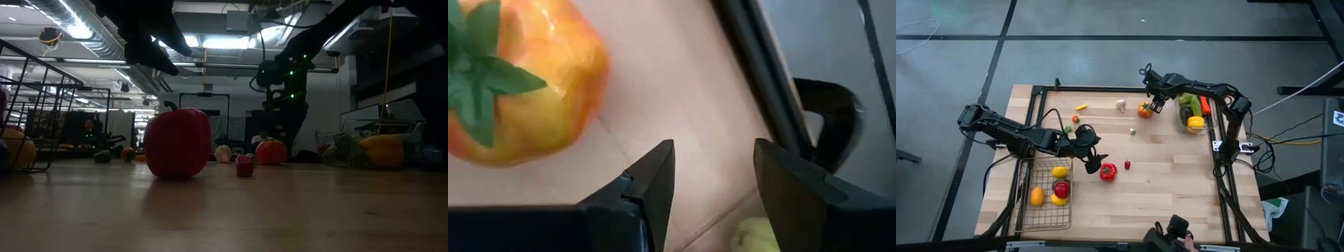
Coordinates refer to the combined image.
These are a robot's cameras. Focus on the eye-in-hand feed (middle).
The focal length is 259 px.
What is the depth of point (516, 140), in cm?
8.7
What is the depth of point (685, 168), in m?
0.182
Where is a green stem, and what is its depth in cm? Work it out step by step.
Pixel: (509, 71)
Endpoints: (490, 0), (490, 147)
Span in the image = 147 - 0 = 147 px
True span: about 4.7 cm
Depth = focal length * true span / span in the image = 259 * 4.7 / 147 = 8.3 cm
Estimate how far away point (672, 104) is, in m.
0.170
